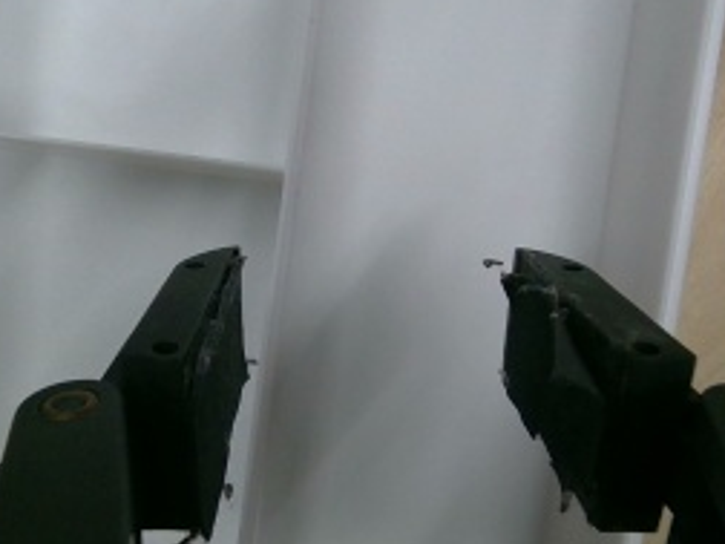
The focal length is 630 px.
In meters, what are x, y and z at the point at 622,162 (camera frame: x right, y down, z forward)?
(0.061, -0.026, 0.151)

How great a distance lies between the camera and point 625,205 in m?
0.149

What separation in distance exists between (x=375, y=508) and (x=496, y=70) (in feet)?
0.368

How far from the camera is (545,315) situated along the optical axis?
0.090 metres

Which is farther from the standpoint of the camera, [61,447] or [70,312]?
[70,312]

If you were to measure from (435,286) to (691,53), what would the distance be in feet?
0.243

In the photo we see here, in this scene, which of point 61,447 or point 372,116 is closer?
point 61,447

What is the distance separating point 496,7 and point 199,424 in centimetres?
12.3

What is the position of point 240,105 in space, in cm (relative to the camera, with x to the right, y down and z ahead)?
(-3.0, -4.0, 14.9)

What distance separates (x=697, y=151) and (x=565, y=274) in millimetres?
60

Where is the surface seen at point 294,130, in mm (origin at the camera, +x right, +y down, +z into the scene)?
(-16, -33, 145)

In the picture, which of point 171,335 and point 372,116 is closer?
point 171,335

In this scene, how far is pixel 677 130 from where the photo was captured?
0.443 feet

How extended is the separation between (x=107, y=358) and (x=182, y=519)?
0.084 metres

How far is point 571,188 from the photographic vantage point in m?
0.156

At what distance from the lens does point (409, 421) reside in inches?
6.18

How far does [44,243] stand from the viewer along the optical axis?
14.7 centimetres

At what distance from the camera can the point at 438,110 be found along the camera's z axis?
15.2cm

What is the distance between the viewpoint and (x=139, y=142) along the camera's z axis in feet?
0.484

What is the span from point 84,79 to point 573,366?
0.419ft

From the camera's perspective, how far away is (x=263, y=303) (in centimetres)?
15.3
